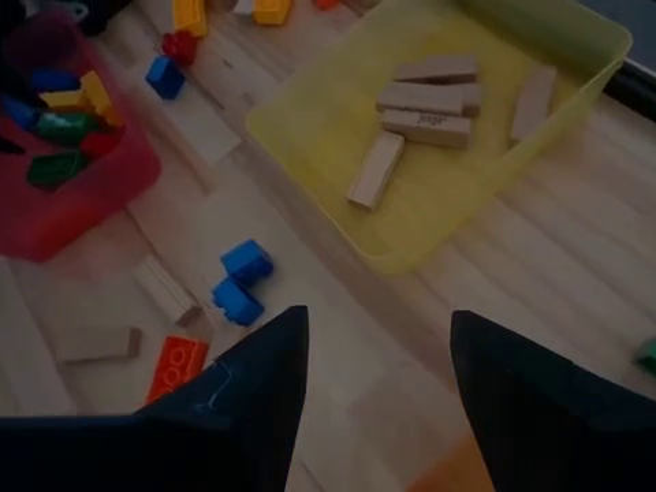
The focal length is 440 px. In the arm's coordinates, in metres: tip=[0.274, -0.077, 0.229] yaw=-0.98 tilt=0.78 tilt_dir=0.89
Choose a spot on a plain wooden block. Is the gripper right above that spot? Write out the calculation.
Plain wooden block: at (407, 96)
Spot straight below the gripper: (447, 389)
Offset right in the picture: about -0.012 m
Offset up in the picture: about 0.244 m
Picture right, in the arm's axes = (cos(yaw), sin(yaw)) = (cos(-0.98), sin(-0.98)) = (0.557, -0.830)
Picture up, in the arm's axes = (-sin(yaw), cos(yaw)) = (0.830, 0.557)
Move = offset right * picture right + offset up * picture up = -0.012 * (0.557, -0.830) + 0.244 * (0.830, 0.557) = (0.196, 0.146) m
New position = tip + move = (0.274, -0.077) + (0.196, 0.146) = (0.470, 0.069) m
Length of the move = sqrt(0.196^2 + 0.146^2) = 0.244 m
Lined up (within 0.02 m)? 0.244 >= 0.02, so no
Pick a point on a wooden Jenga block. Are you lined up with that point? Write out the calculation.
Wooden Jenga block: at (88, 343)
Spot straight below the gripper: (447, 389)
Offset right in the picture: about -0.315 m
Offset up in the picture: about 0.042 m
Picture right, in the arm's axes = (cos(yaw), sin(yaw)) = (cos(-0.98), sin(-0.98)) = (0.557, -0.830)
Picture up, in the arm's axes = (-sin(yaw), cos(yaw)) = (0.830, 0.557)
Move = offset right * picture right + offset up * picture up = -0.315 * (0.557, -0.830) + 0.042 * (0.830, 0.557) = (-0.141, 0.285) m
New position = tip + move = (0.274, -0.077) + (-0.141, 0.285) = (0.133, 0.208) m
Length of the move = sqrt((-0.141)^2 + 0.285^2) = 0.318 m
Lined up (within 0.02 m)? 0.318 >= 0.02, so no
